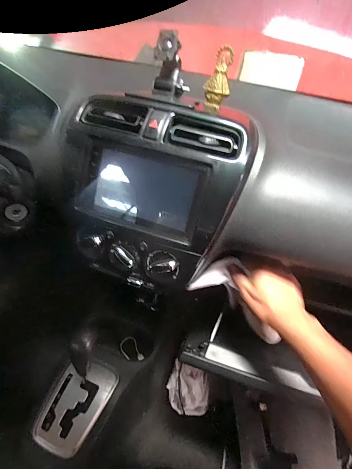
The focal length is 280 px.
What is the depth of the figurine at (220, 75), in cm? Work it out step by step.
Edge pixels: (232, 49), (208, 109)
Real size ≈ 9.5 cm
Apparent size = √((232 − 208)² + (109 − 49)²) = 65 px
Depth = focal length × real size ÷ apparent size = 280 × 9.5 ÷ 65 = 40.9 cm
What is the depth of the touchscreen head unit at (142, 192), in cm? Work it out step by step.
Edge pixels: (88, 171), (201, 204)
Real size ≈ 18.5 cm
Apparent size = √((201 − 88)² + (204 − 171)²) = 118 px
Depth = focal length × real size ÷ apparent size = 280 × 18.5 ÷ 118 = 43.9 cm
